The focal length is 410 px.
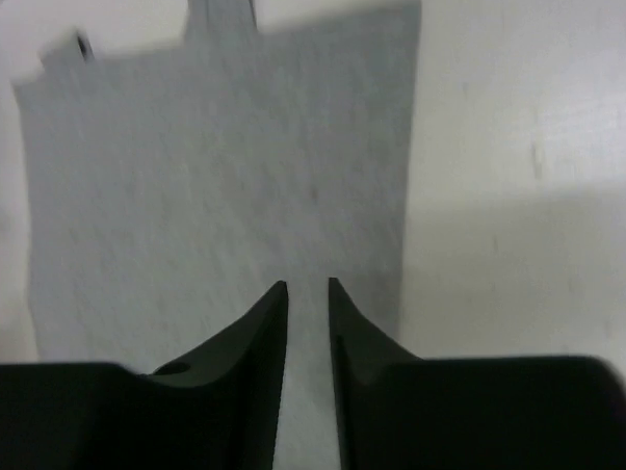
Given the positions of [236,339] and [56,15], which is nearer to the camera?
[236,339]

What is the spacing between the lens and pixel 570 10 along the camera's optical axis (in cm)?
16.0

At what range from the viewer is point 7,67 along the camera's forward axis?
1.296 feet

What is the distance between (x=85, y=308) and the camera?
0.364 metres

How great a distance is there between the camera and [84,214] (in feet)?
1.151

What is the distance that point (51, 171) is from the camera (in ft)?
1.220

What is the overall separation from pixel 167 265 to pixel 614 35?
28.4 cm

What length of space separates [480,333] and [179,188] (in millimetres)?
212

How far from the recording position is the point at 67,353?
0.388 meters

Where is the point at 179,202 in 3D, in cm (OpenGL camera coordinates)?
(-9.3, 2.3, -28.8)

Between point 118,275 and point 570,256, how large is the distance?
1.032ft

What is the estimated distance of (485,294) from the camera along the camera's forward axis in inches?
7.37

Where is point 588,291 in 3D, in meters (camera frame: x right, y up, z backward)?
(0.114, -0.023, -0.166)

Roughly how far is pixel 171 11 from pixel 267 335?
0.264 m

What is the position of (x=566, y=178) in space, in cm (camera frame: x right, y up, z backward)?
(10.5, 2.4, -16.6)

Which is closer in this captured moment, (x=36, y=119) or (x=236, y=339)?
(x=236, y=339)

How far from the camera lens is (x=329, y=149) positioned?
22.3cm

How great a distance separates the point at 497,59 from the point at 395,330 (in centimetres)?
13.6

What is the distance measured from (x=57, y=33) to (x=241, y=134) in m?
0.224

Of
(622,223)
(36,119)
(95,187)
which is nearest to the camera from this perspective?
(622,223)

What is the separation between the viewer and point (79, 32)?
0.331 metres

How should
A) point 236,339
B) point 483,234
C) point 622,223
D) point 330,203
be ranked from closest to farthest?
point 236,339 < point 622,223 < point 483,234 < point 330,203

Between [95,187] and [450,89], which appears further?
[95,187]
